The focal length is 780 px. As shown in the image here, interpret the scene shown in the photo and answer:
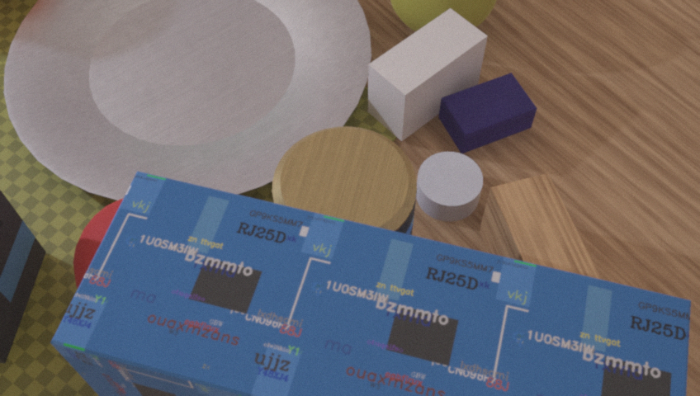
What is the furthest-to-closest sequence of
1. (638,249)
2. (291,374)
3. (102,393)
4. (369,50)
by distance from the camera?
(369,50), (638,249), (102,393), (291,374)

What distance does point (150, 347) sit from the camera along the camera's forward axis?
0.213 metres

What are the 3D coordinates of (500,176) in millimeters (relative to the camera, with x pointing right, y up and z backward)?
(96, 14, -496)

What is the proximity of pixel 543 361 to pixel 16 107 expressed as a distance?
41.5cm

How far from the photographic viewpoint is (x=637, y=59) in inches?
21.52

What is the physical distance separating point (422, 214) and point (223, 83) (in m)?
0.166

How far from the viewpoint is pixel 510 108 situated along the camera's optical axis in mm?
497

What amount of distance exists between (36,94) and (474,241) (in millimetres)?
302

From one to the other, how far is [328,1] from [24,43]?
21.3cm

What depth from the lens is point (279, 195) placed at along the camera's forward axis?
348mm

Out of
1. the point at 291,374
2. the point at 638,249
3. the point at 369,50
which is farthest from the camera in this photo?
the point at 369,50

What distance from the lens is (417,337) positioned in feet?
0.700

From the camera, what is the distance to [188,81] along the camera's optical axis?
1.747 feet

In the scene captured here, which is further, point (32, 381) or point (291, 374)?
point (32, 381)

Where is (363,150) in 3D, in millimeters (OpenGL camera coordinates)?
(6, 22, -359)

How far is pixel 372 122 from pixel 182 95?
0.130 meters

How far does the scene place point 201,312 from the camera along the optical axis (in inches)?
8.58

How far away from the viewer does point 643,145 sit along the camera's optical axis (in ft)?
1.666

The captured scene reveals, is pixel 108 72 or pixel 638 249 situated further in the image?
pixel 108 72

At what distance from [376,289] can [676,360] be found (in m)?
0.083

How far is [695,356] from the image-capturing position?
432 mm

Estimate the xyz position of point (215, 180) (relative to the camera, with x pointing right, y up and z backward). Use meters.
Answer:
(-0.082, 0.011, -0.478)

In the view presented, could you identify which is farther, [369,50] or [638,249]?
[369,50]
